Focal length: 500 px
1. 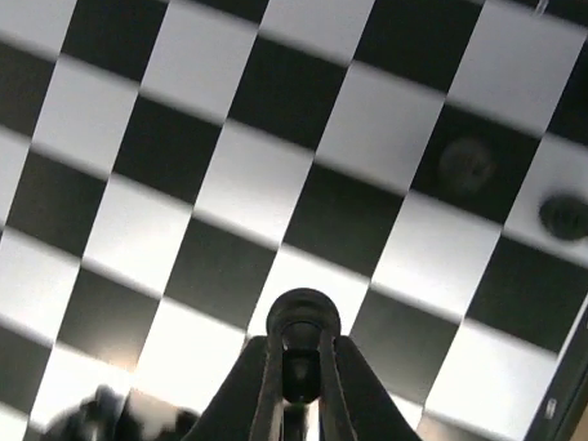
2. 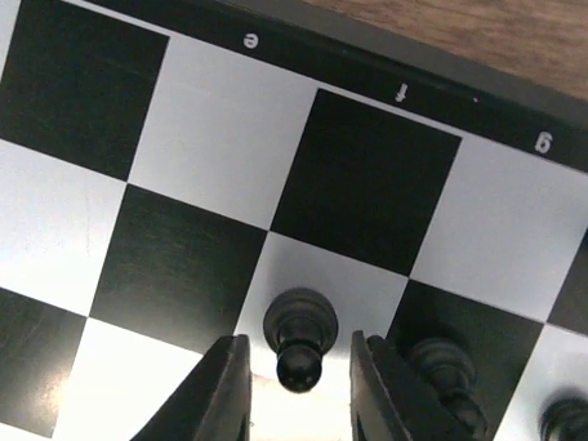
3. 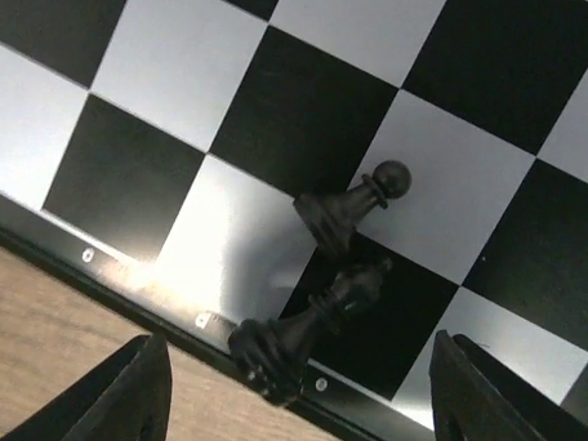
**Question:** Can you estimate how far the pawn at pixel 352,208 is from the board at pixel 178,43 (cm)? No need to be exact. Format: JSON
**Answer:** {"answer_cm": 5}

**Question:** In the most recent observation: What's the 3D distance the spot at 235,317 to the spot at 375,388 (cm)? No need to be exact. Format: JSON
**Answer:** {"answer_cm": 4}

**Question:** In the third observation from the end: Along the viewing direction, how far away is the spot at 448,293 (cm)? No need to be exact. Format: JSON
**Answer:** {"answer_cm": 16}

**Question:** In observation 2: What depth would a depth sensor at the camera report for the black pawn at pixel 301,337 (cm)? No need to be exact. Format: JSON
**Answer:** {"answer_cm": 10}

